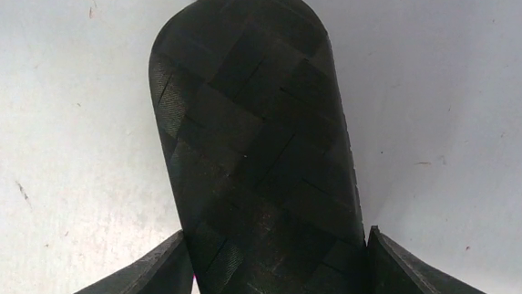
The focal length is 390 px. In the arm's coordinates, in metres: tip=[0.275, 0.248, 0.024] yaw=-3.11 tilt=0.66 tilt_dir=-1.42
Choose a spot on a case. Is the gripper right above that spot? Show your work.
Case: at (279, 243)
Spot straight below the gripper: (281, 242)
Offset right in the image ≈ 0.001 m
Offset up in the image ≈ 0.009 m
Image right, in the arm's axes = (cos(yaw), sin(yaw)) = (cos(-3.11), sin(-3.11)) = (-1.000, -0.032)
Image up, in the arm's axes = (-sin(yaw), cos(yaw)) = (0.032, -1.000)
Move = offset right × image right + offset up × image up = 0.001 × (-1.000, -0.032) + 0.009 × (0.032, -1.000) = (-0.001, -0.009) m
Goal = tip + move = (0.275, 0.248) + (-0.001, -0.009) = (0.274, 0.239) m
Length of the move = √((-0.001)² + (-0.009)²) = 0.009 m
Lined up (within 0.02 m)? 0.009 < 0.02, so yes
